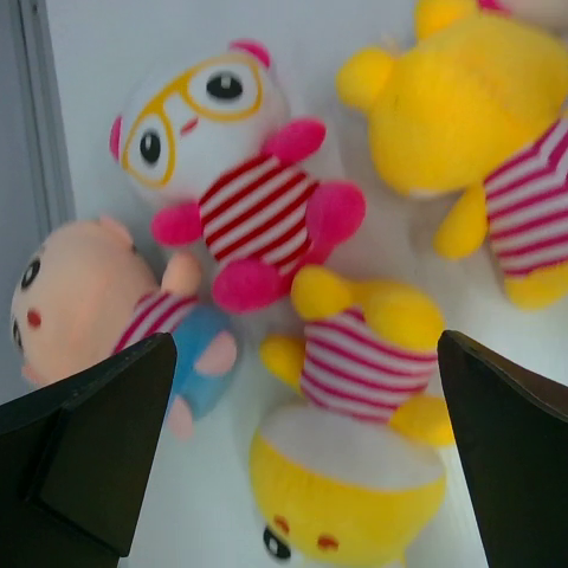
Suppose a sheet of paper hides the photo's left half. Would most of the yellow toy @ (x=465, y=113) be hidden? Answer: no
After rotating the photo 90 degrees clockwise, is the pink-eared toy @ (x=207, y=142) higher or lower than the yellow toy @ (x=465, y=113)? Answer: higher
